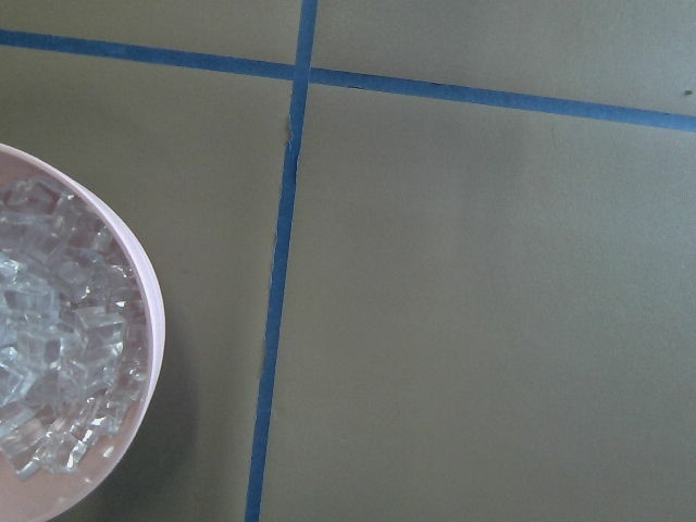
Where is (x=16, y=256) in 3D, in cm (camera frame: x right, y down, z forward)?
(-18.6, -0.2, 28.1)

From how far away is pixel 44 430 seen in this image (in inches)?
11.62

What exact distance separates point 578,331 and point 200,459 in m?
0.277

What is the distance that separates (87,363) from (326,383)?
149mm

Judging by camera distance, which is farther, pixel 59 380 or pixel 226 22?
pixel 226 22

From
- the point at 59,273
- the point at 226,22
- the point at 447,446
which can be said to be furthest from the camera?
the point at 447,446

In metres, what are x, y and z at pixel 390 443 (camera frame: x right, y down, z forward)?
(0.029, 0.129, 0.352)

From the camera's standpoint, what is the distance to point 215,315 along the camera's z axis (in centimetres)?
34.2

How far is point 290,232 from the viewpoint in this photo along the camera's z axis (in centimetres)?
34.0

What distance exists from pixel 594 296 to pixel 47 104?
1.280 ft

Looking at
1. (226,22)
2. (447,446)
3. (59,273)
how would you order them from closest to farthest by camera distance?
1. (59,273)
2. (226,22)
3. (447,446)

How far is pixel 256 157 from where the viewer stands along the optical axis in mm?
336

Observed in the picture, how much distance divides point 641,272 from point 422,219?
157mm

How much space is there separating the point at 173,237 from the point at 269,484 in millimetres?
183

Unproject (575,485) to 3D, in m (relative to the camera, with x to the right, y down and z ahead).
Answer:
(0.161, 0.161, 0.357)

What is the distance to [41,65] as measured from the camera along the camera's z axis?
12.92 inches

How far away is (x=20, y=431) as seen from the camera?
0.295 metres

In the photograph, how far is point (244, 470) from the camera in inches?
13.77

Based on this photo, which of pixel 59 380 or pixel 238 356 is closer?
pixel 59 380

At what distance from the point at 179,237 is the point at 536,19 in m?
0.280

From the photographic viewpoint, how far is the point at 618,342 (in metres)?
0.351

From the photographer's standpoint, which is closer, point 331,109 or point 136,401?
point 136,401

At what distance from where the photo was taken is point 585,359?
35.2 cm
